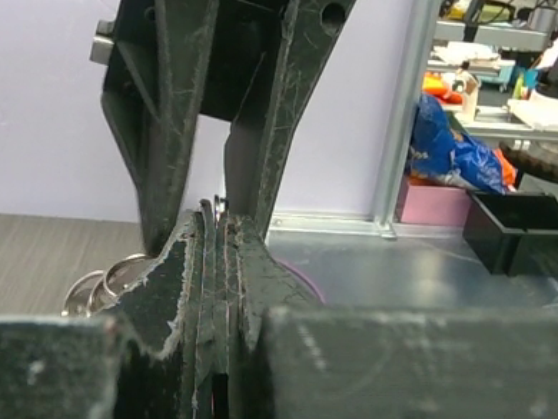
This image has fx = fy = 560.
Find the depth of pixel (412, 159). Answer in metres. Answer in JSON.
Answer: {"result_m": 0.864}
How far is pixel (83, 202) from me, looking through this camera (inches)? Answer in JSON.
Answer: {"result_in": 33.8}
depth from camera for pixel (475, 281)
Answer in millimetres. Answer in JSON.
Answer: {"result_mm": 814}
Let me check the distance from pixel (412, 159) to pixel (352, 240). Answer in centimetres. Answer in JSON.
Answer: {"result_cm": 15.3}
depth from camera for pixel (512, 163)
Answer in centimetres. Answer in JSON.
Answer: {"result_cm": 161.2}
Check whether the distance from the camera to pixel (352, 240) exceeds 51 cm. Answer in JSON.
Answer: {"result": true}
